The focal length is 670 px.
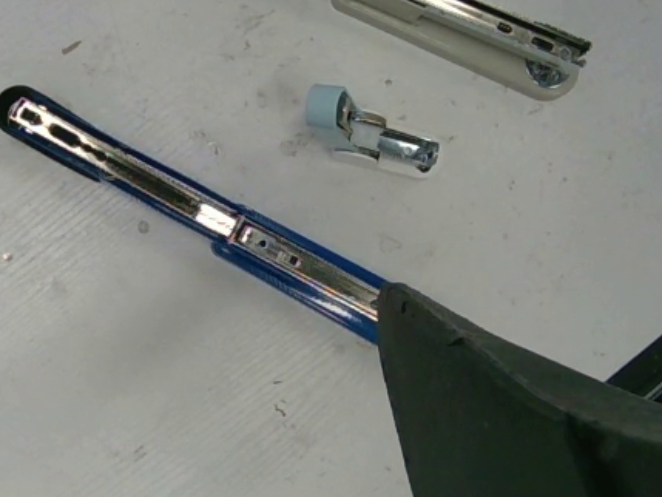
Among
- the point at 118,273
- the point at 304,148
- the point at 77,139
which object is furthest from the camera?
the point at 304,148

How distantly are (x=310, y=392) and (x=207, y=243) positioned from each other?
0.344 feet

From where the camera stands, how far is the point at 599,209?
44.0 centimetres

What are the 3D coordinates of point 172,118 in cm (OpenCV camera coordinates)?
(-9.0, -7.4, 37.0)

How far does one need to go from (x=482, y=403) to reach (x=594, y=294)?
0.364 meters

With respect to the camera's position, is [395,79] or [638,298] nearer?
[395,79]

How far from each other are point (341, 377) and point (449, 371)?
29.1 centimetres

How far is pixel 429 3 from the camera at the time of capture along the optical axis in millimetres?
384

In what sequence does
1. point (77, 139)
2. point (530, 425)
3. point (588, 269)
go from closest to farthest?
point (530, 425), point (77, 139), point (588, 269)

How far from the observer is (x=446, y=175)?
0.414 meters

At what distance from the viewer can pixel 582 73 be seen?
0.436 m

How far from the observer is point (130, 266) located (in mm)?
365

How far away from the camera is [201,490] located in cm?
37.7

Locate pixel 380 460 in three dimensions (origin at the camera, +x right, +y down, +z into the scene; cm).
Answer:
(2.6, 12.3, 40.5)

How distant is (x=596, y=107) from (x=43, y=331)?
35.5 cm

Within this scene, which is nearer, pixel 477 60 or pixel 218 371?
pixel 218 371

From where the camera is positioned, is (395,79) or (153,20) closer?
(153,20)

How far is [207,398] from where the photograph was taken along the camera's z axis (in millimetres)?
377

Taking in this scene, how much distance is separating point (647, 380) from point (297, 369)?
0.709ft

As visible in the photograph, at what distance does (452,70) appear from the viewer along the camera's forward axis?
16.33 inches

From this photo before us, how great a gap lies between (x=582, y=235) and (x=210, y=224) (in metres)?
0.228

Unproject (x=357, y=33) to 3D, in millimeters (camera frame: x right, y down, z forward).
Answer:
(14, -127, 399)

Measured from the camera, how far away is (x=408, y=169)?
0.406 meters
